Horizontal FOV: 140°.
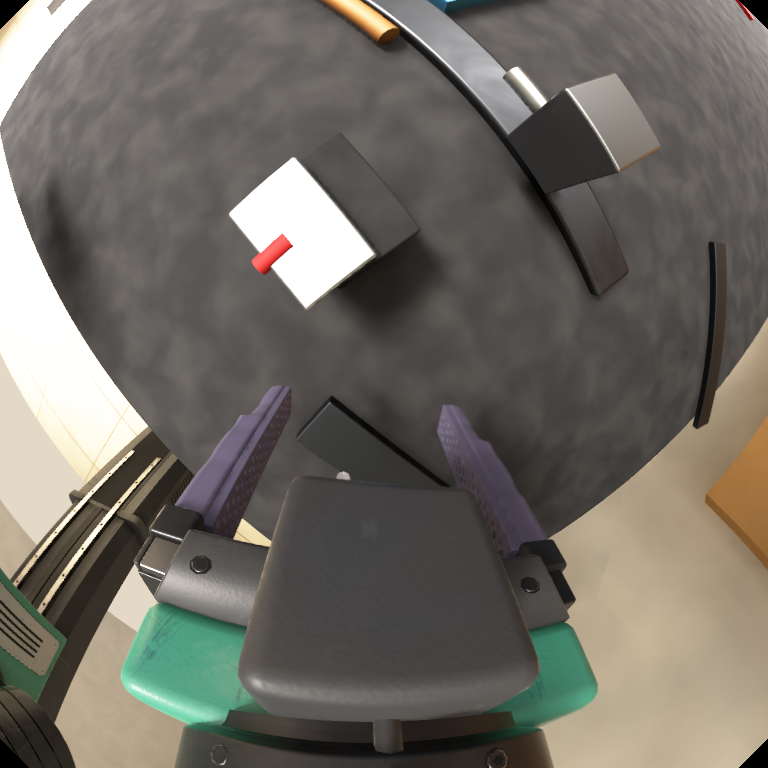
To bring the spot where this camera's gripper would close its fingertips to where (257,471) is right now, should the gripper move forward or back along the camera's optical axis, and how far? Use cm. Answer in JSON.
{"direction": "back", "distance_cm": 5.8}

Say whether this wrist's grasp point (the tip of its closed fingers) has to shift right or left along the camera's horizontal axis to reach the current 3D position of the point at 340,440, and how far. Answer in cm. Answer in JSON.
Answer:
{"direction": "left", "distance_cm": 2.7}

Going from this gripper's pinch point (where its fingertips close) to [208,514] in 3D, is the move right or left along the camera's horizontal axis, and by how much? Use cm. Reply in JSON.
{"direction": "left", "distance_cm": 3.8}

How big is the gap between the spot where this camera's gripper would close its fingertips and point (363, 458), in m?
0.115

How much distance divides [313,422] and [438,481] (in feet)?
0.429

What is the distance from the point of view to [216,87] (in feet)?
0.518

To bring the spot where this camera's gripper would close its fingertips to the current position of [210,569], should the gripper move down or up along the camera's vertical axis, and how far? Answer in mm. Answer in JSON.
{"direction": "down", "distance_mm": 22}

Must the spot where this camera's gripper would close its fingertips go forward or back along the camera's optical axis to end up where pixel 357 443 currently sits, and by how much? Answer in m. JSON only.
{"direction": "forward", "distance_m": 0.097}

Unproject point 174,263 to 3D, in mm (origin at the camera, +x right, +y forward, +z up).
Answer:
(-181, 216, 104)

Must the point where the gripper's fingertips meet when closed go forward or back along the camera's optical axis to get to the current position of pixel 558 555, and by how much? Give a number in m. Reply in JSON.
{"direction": "back", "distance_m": 0.098}

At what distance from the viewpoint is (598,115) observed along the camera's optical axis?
0.087 metres

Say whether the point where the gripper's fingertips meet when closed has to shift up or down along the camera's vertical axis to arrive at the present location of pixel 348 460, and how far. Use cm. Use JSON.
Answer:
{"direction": "down", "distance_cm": 5.4}

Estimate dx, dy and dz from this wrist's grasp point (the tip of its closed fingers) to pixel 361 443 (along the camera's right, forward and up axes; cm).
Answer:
(-1.0, 9.7, -3.7)

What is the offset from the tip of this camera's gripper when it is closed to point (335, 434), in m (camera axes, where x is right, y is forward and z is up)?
(-0.031, 0.093, -0.029)

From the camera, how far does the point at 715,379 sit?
0.262 m

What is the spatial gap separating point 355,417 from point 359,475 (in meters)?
0.057

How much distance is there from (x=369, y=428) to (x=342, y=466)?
1.72 inches

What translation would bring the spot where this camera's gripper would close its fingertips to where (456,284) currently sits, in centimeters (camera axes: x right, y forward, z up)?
(6.6, 6.6, 9.2)

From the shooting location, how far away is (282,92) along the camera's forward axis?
16.8cm

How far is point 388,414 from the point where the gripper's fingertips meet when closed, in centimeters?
10.6
